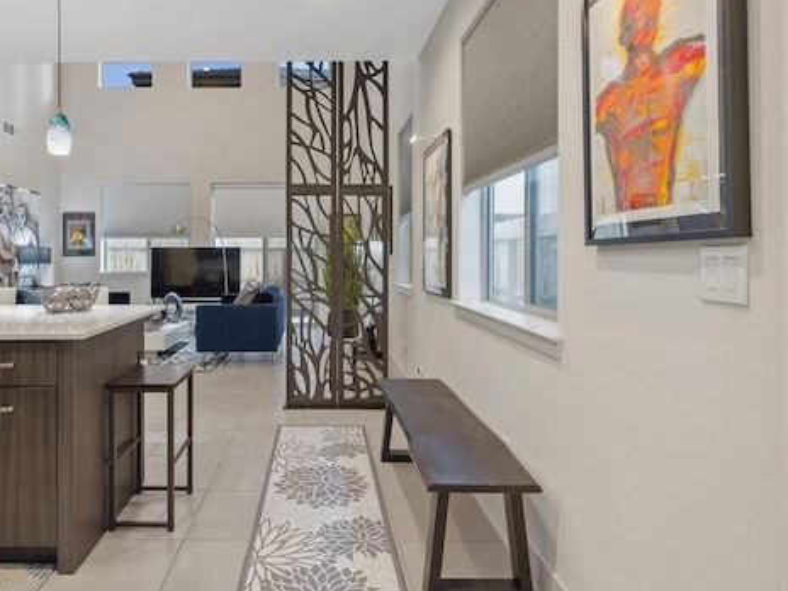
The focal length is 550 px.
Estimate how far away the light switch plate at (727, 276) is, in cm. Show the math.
Edges: (725, 245), (725, 305)
True span: about 11.8 cm
Span in the image = 305 - 245 = 60 px
Distance = focal length * true span / span in the image = 550 * 11.8 / 60 = 108.2 cm
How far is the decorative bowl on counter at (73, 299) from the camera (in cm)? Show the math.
Edges: (37, 293), (100, 290)
True span: about 33.0 cm
Span in the image = sqrt((100 - 37)^2 + (293 - 290)^2) = 63 px
Distance = focal length * true span / span in the image = 550 * 33.0 / 63 = 288.1 cm
